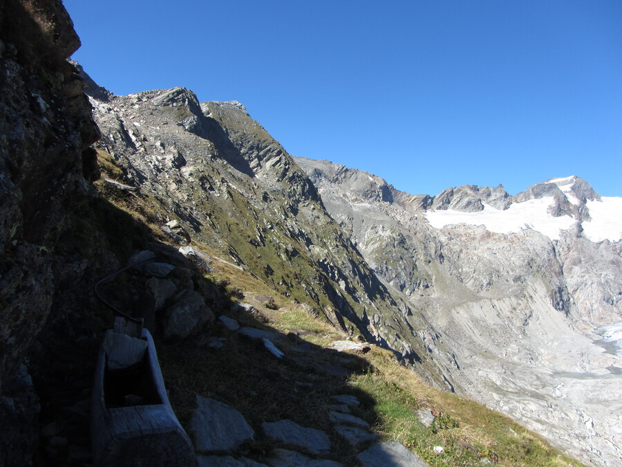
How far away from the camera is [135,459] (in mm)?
4445

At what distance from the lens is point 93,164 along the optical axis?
32.7ft

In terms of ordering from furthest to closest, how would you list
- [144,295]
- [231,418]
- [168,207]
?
[168,207] > [144,295] > [231,418]

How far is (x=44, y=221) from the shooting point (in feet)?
21.5

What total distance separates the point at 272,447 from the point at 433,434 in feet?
17.2

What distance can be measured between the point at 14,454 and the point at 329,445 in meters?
6.21

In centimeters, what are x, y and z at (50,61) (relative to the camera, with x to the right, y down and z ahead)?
(-538, -355, 732)

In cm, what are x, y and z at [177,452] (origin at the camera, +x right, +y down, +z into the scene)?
(-174, 286, 465)

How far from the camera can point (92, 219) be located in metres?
10.8

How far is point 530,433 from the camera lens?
1323 cm

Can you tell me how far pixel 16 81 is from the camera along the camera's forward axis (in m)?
5.97

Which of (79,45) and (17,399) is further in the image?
(79,45)

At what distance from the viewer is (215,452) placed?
6.60m

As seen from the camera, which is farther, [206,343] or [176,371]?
[206,343]

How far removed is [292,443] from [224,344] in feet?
15.9

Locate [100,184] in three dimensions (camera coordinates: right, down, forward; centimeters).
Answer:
(-1157, -270, 1952)

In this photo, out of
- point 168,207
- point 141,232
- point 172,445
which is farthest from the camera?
point 168,207

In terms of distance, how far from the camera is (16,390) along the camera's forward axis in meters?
5.29

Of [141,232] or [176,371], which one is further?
[141,232]

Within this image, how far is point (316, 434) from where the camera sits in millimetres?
8922

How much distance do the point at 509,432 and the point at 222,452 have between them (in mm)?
10457

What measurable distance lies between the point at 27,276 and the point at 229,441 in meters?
4.76

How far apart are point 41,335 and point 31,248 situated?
2.28 m
